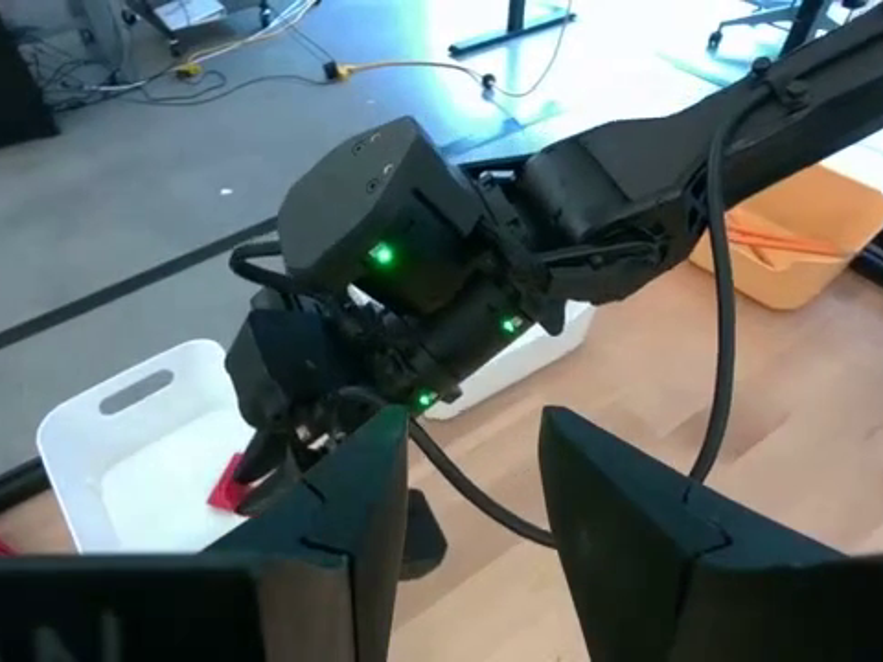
[request] The gripper should point straight at the small red eraser at column 223, row 502. How far must it move in each in-plane direction (centimetres)?
[reply] 15.5 to the left; 21.3 down
[request] Estimate depth: the small red eraser at column 223, row 502. (in centimetres)
[reply] 44.5
